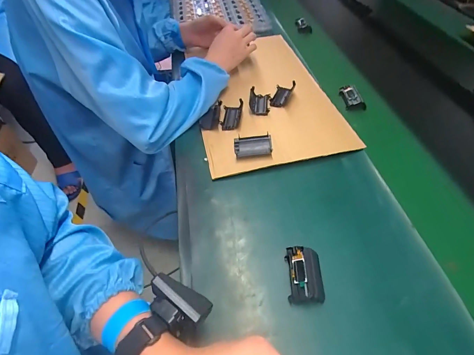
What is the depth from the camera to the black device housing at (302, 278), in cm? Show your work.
Opposite edges: (301, 246), (306, 304)
Real size across the line of sight ≈ 7.9 cm
Size in the image = √((306 - 301)² + (304 - 246)²) = 58 px
Focal length ≈ 280 px
Distance from the camera = focal length × real size / size in the image = 280 × 7.9 / 58 = 38.1 cm
